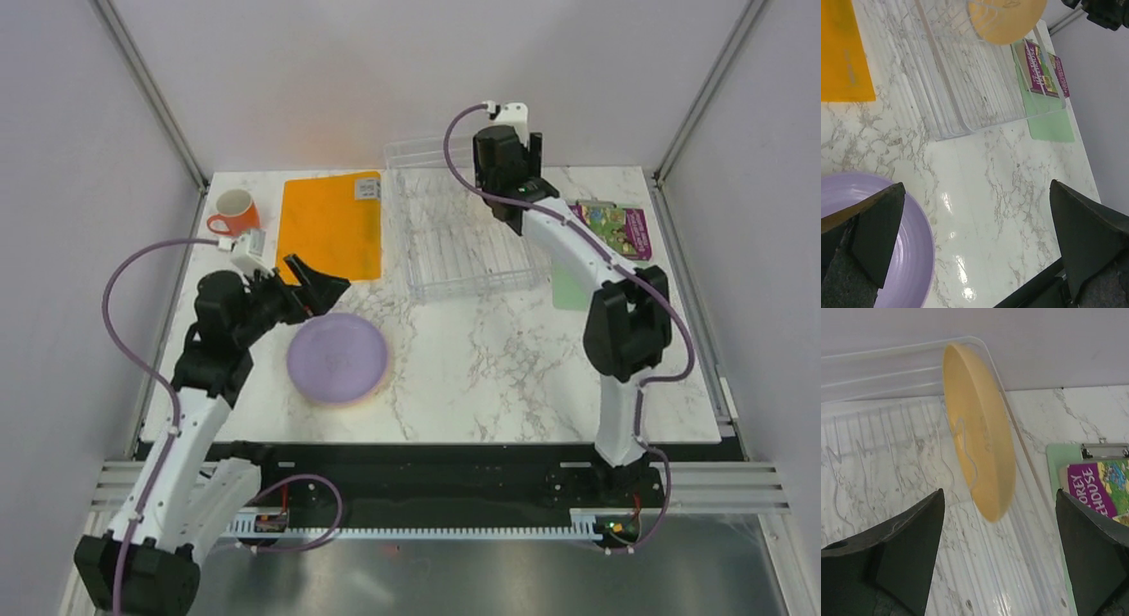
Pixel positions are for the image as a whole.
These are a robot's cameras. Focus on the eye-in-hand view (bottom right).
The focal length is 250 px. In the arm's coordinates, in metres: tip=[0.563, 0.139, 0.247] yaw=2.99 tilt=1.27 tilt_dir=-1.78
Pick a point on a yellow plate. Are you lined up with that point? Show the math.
Yellow plate: at (978, 455)
Spot straight below the gripper: (975, 538)
Error right in the picture ≈ -0.006 m
Error up in the picture ≈ 0.085 m
Picture right, in the arm's axes = (cos(yaw), sin(yaw)) = (cos(2.99), sin(2.99)) = (-0.989, 0.151)
Picture up, in the arm's axes = (-sin(yaw), cos(yaw)) = (-0.151, -0.989)
Move = error right · picture right + error up · picture up = -0.006 · (-0.989, 0.151) + 0.085 · (-0.151, -0.989) = (-0.007, -0.085) m
Goal = tip + move = (0.563, 0.139) + (-0.007, -0.085) = (0.556, 0.054) m
Distance to move = √((-0.007)² + (-0.085)²) = 0.085 m
Lined up (within 0.02 m)? 0.085 ≥ 0.02, so no
